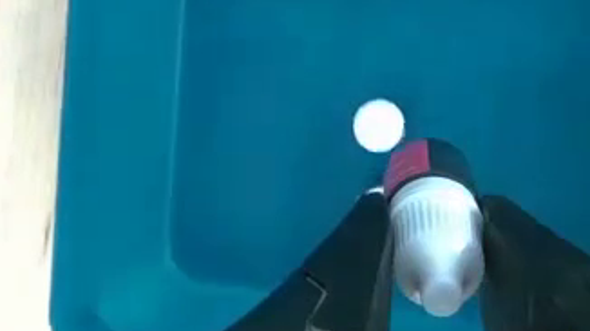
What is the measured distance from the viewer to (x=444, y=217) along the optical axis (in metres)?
0.094

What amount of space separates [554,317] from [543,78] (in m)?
0.181

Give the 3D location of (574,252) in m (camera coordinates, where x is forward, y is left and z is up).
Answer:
(0.078, -0.039, -0.012)

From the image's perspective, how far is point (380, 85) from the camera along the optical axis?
24.1cm

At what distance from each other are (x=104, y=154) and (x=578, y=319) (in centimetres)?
18.6

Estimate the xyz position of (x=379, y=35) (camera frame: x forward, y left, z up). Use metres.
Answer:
(0.238, -0.035, 0.054)

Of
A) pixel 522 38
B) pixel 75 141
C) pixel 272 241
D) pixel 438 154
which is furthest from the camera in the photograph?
pixel 272 241

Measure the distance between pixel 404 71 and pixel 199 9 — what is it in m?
0.090

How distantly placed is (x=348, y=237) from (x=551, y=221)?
0.569 feet

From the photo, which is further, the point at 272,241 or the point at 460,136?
the point at 272,241

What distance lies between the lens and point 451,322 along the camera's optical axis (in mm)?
243

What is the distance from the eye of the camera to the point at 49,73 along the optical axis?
0.273 meters

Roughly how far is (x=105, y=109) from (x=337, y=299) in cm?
16.7

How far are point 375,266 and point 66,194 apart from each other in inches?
5.90

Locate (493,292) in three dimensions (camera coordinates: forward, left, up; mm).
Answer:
(89, -31, -20)

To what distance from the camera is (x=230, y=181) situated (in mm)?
259

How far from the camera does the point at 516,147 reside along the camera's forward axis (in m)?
0.230

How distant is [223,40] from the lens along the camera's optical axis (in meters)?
0.253

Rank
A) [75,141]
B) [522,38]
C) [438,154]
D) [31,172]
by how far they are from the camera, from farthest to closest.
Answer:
[31,172] → [522,38] → [75,141] → [438,154]

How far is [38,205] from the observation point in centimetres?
28.1

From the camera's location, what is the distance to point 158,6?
242 mm

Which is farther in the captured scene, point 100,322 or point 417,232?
point 100,322

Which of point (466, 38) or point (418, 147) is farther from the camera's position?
point (466, 38)
